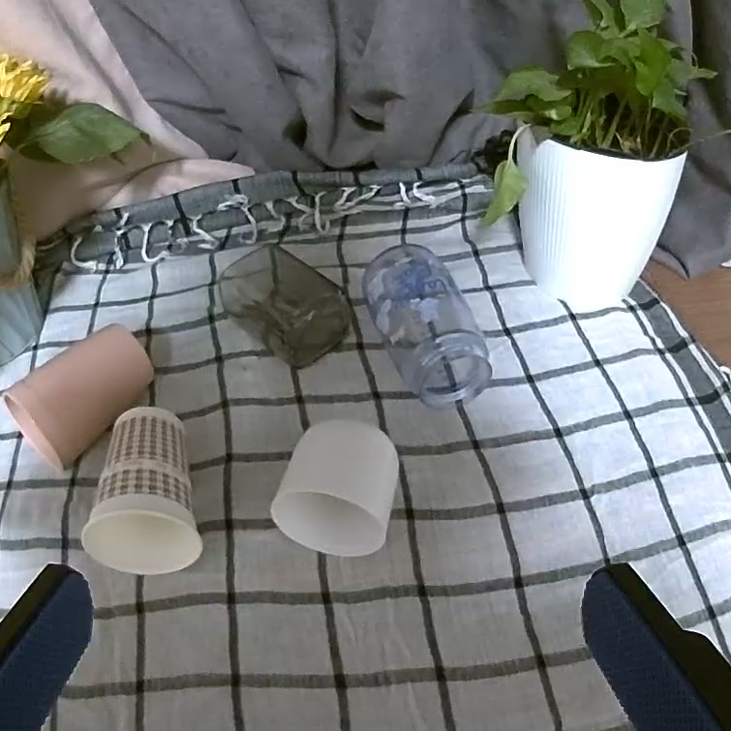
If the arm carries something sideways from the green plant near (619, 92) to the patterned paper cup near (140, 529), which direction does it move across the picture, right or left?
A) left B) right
A)
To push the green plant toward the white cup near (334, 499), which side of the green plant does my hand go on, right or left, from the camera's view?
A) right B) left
A)
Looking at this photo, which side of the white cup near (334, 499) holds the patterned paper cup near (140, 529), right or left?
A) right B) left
B)
